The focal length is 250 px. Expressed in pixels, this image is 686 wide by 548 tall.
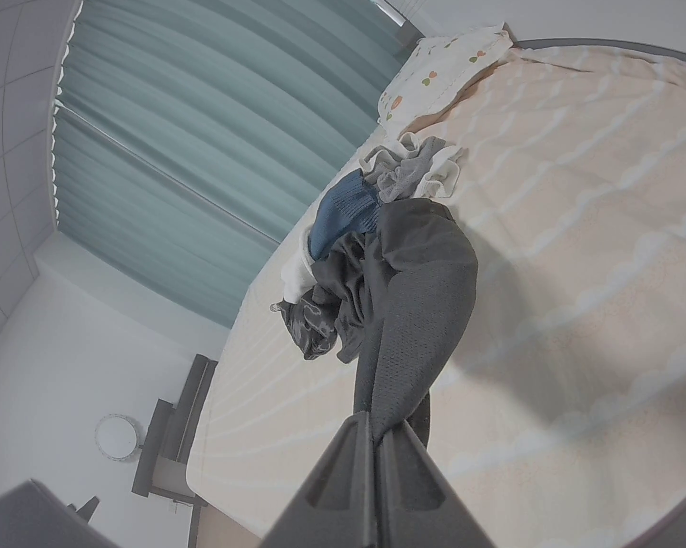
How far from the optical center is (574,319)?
130 millimetres

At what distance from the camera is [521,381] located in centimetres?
14.4

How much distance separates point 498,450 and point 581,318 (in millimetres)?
113

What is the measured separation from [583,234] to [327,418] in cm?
37.0

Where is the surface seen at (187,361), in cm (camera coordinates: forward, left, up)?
(262.8, 189.7, -102.3)

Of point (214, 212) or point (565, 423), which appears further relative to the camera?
point (214, 212)

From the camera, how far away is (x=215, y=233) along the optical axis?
2.01 metres

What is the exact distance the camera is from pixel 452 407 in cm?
18.0

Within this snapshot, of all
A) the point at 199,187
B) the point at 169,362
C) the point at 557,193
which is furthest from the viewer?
the point at 169,362

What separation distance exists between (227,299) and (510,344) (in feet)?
9.28

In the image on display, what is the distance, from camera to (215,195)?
1.77m

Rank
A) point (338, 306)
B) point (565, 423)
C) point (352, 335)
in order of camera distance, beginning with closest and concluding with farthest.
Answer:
point (565, 423) < point (352, 335) < point (338, 306)

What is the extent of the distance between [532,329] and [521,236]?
0.10m

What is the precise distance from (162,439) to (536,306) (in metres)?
3.05

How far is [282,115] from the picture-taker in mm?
1377

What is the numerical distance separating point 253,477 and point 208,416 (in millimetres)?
853

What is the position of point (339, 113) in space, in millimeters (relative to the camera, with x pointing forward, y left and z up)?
(1355, 39, 975)

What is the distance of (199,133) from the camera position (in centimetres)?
144.8

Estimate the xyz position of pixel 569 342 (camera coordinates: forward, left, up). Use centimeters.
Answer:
(12.6, -15.8, -4.7)

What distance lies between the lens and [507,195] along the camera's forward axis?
244 mm

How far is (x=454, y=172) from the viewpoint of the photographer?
345 millimetres

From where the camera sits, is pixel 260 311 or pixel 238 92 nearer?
pixel 260 311

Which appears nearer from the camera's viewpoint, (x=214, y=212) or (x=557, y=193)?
(x=557, y=193)
